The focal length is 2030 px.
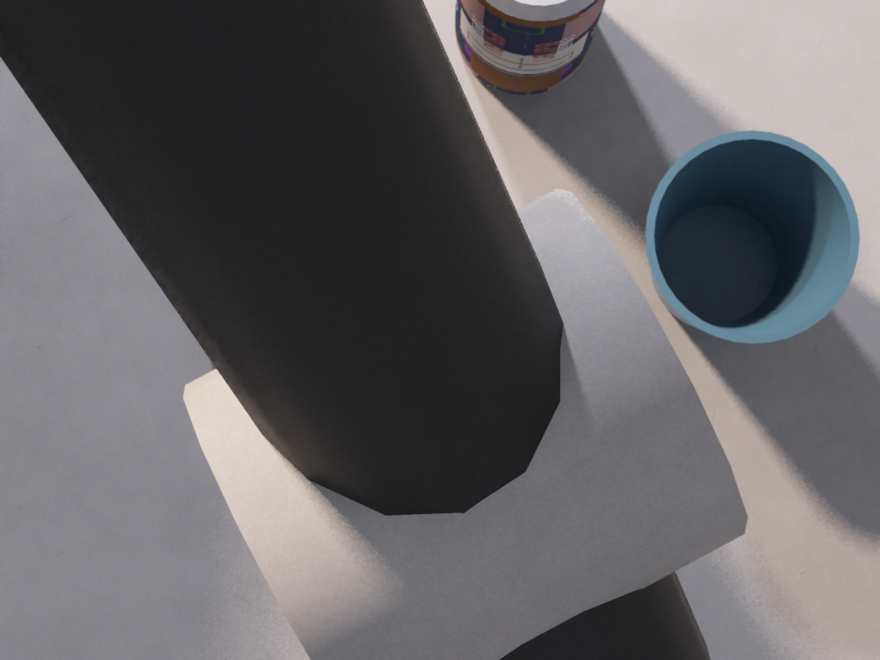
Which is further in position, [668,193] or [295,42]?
[668,193]

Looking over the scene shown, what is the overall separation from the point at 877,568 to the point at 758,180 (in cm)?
15.7

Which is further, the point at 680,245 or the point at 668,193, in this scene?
the point at 680,245

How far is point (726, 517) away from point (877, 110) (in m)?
0.442

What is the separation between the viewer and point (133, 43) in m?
0.265

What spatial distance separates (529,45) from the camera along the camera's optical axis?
2.271 feet

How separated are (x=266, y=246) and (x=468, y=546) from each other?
3.36 inches

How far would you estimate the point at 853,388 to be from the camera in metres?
0.777

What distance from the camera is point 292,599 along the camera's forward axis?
1.170 ft

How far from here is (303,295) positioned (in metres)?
0.308

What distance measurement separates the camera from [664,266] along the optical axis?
776mm

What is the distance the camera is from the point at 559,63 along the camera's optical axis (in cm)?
73.3

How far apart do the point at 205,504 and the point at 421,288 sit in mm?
471

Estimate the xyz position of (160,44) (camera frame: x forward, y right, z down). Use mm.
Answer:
(265, -37, -37)

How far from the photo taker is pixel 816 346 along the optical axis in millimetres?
778

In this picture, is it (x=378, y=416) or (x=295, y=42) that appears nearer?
(x=295, y=42)

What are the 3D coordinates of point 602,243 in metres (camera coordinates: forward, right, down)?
(0.368, 0.030, -0.016)
